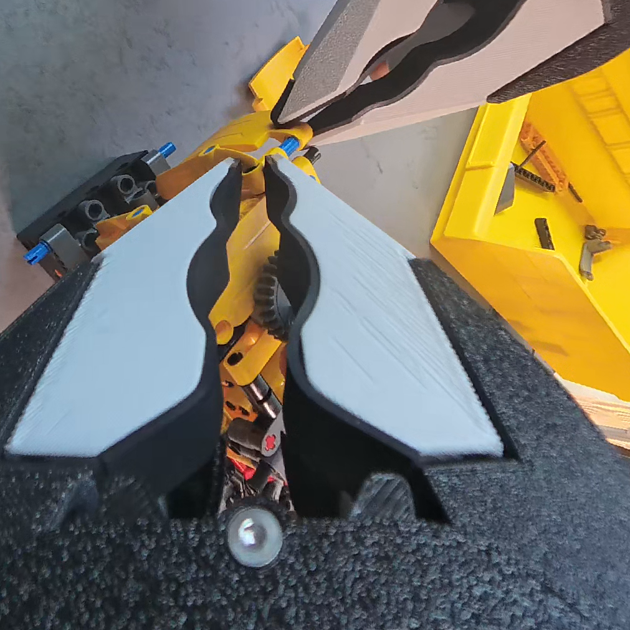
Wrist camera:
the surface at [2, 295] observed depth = 182 millimeters
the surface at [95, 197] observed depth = 178 millimeters
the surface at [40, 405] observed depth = 69 millimeters
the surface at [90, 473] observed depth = 64 millimeters
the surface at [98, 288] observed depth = 86 millimeters
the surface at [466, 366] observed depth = 81 millimeters
